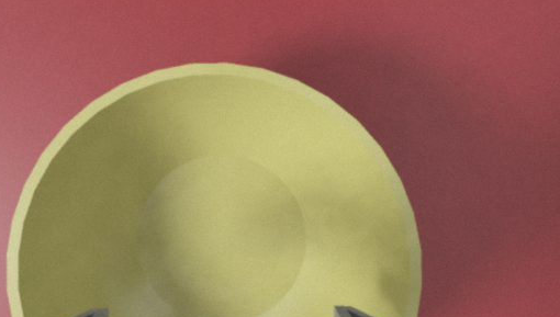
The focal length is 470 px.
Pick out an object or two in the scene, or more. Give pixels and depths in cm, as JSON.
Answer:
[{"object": "bowl", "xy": [213, 221], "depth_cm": 16.2}]

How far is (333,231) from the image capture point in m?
0.158

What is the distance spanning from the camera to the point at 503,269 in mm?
174

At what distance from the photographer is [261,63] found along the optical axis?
0.165 m

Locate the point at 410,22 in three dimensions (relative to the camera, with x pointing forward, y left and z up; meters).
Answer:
(0.167, -0.046, 0.048)

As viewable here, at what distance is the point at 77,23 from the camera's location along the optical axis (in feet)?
0.525

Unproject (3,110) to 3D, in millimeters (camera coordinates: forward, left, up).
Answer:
(160, 99, 17)

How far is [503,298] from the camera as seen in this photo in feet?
0.572

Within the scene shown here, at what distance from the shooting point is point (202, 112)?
14.6 centimetres

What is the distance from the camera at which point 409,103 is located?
169 millimetres

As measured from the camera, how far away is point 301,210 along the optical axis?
6.44 inches
